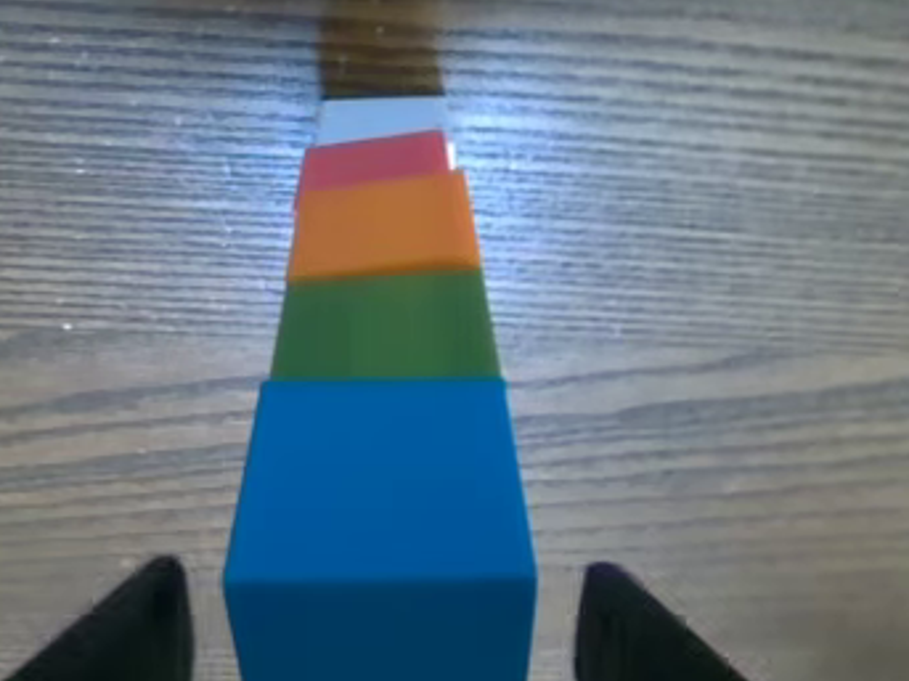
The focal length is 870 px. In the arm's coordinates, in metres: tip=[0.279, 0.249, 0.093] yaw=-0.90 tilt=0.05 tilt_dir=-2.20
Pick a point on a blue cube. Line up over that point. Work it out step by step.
Blue cube: pixel (380, 568)
Spot straight below the gripper: (388, 604)
Error right in the picture ~ -0.001 m
Error up in the picture ~ 0.020 m
Picture right, in the arm's axes = (cos(yaw), sin(yaw)) = (cos(-0.90), sin(-0.90)) = (0.622, -0.783)
Picture up, in the arm's axes = (-sin(yaw), cos(yaw)) = (0.783, 0.622)
Move = error right * picture right + error up * picture up = -0.001 * (0.622, -0.783) + 0.020 * (0.783, 0.622) = (0.015, 0.013) m
Goal = tip + move = (0.279, 0.249) + (0.015, 0.013) = (0.294, 0.262) m
Distance to move = sqrt(0.015**2 + 0.013**2) = 0.01985 m
Lined up already (within 0.02 m)? 0.01985 < 0.02, so yes
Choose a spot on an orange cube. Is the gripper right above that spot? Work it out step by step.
Orange cube: pixel (380, 226)
Spot straight below the gripper: (388, 604)
Error right in the picture ~ -0.002 m
Error up in the picture ~ 0.025 m
Picture right, in the arm's axes = (cos(yaw), sin(yaw)) = (cos(-0.90), sin(-0.90)) = (0.622, -0.783)
Picture up, in the arm's axes = (-sin(yaw), cos(yaw)) = (0.783, 0.622)
Move = error right * picture right + error up * picture up = -0.002 * (0.622, -0.783) + 0.025 * (0.783, 0.622) = (0.018, 0.017) m
Goal = tip + move = (0.279, 0.249) + (0.018, 0.017) = (0.297, 0.266) m
Distance to move = sqrt(0.018**2 + 0.017**2) = 0.025 m
Lined up (within 0.02 m)? 0.025 >= 0.02, so no
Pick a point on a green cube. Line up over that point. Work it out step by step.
Green cube: pixel (385, 327)
Spot straight below the gripper: (388, 604)
Error right in the picture ~ -0.001 m
Error up in the picture ~ 0.025 m
Picture right, in the arm's axes = (cos(yaw), sin(yaw)) = (cos(-0.90), sin(-0.90)) = (0.622, -0.783)
Picture up, in the arm's axes = (-sin(yaw), cos(yaw)) = (0.783, 0.622)
Move = error right * picture right + error up * picture up = -0.001 * (0.622, -0.783) + 0.025 * (0.783, 0.622) = (0.019, 0.016) m
Goal = tip + move = (0.279, 0.249) + (0.019, 0.016) = (0.298, 0.265) m
Distance to move = sqrt(0.019**2 + 0.016**2) = 0.025 m
Lined up already (within 0.02 m)? 0.025 >= 0.02, so no
